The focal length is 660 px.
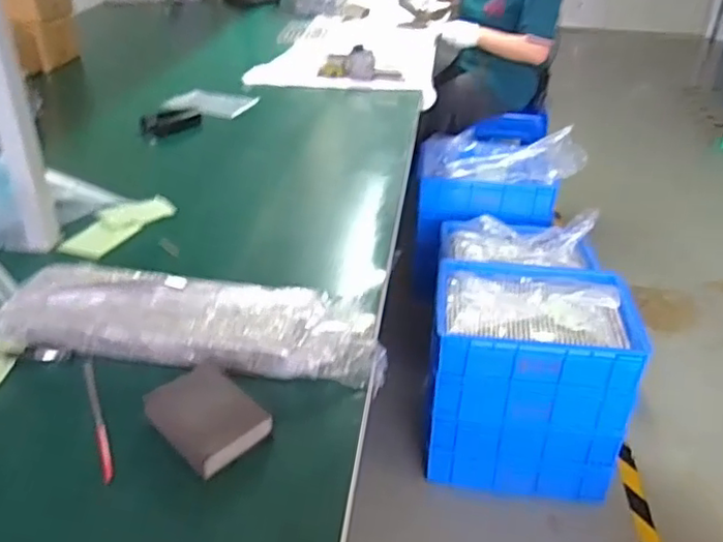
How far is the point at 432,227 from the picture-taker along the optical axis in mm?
1809

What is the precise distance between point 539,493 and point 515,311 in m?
0.392

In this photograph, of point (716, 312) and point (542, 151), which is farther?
point (716, 312)

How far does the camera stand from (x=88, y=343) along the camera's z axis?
647mm

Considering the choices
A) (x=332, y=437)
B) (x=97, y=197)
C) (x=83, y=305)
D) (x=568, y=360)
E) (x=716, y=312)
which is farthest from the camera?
(x=716, y=312)

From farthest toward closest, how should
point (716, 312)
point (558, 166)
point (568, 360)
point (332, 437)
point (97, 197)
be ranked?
point (716, 312) → point (558, 166) → point (568, 360) → point (97, 197) → point (332, 437)

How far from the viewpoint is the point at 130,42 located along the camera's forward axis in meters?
2.115

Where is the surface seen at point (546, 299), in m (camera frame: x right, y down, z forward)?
(0.373, 0.057, 1.331)

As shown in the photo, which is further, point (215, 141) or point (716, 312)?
point (716, 312)

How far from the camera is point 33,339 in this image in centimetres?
65.0

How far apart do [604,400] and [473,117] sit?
3.591ft

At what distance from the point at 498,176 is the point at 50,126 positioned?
3.769 ft

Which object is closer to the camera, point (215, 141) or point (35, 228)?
point (35, 228)

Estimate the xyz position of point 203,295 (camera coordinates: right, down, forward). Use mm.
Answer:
(-165, 25, 687)

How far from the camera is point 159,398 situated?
58.0cm

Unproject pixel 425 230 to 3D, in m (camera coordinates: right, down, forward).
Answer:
(0.176, -0.112, 1.815)

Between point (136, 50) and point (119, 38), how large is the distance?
0.216 feet

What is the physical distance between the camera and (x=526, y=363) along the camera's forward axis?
123.0 centimetres

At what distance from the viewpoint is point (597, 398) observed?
124.1 centimetres

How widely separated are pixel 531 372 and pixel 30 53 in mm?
1245

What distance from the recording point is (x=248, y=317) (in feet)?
2.135

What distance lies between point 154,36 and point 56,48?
27.30 inches

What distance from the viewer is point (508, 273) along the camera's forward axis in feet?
4.597
